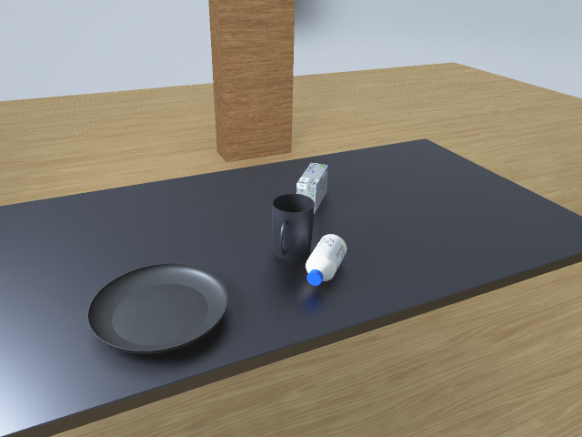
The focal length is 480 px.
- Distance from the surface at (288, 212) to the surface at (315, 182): 24 centimeters
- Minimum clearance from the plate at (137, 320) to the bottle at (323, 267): 16 centimeters
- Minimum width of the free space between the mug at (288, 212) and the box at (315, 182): 13 centimeters
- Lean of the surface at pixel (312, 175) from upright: 90°
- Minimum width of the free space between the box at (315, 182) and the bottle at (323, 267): 19 centimeters
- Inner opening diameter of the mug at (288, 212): 9 centimeters
